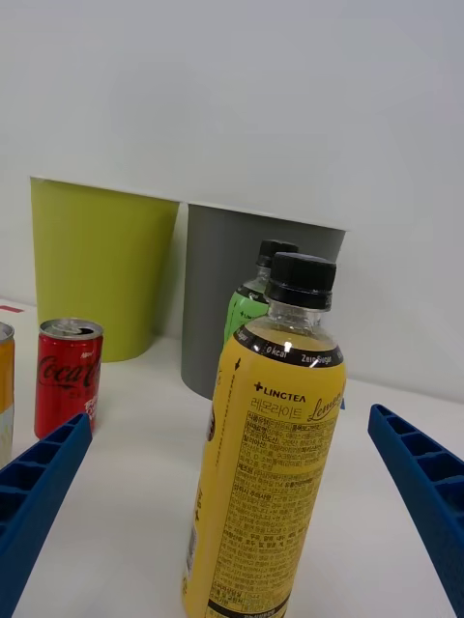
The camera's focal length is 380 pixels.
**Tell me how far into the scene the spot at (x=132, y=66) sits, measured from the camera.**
~548 millimeters

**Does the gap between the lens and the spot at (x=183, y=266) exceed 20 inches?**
yes

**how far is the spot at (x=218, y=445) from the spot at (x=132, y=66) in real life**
~575 millimeters

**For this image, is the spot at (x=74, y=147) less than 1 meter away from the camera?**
yes

